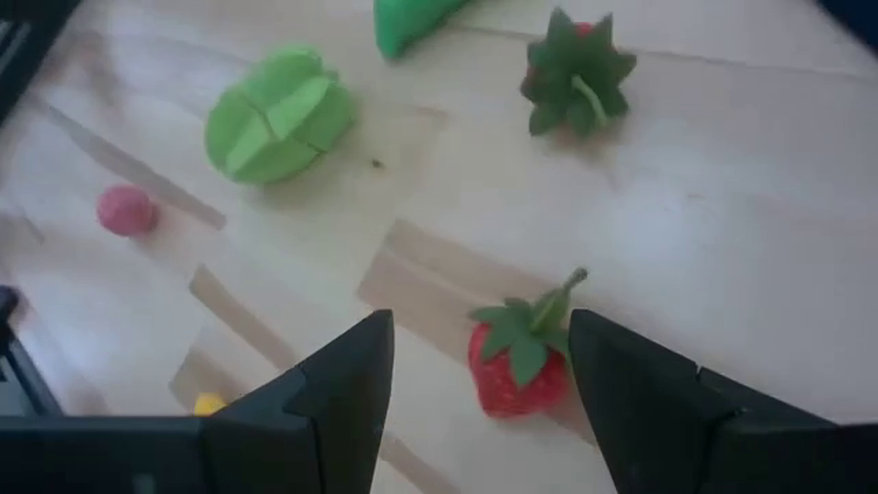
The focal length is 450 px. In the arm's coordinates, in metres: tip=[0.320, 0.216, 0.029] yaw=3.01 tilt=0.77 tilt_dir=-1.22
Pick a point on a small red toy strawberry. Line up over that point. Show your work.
Small red toy strawberry: at (519, 365)
Going straight down, the gripper lands at: (504, 333)
Error right in the image ≈ 0.004 m
Error up in the image ≈ -0.009 m
Image right, in the arm's axes = (cos(yaw), sin(yaw)) = (cos(3.01), sin(3.01)) = (-0.991, 0.131)
Image up, in the arm's axes = (-sin(yaw), cos(yaw)) = (-0.131, -0.991)
Move = error right × image right + error up × image up = 0.004 × (-0.991, 0.131) + (-0.009) × (-0.131, -0.991) = (-0.003, 0.009) m
Goal = tip + move = (0.320, 0.216) + (-0.003, 0.009) = (0.317, 0.225) m
Distance to move = √((-0.003)² + 0.009²) = 0.009 m
Lined up to begin with (within 0.02 m)? 0.009 < 0.02, so yes
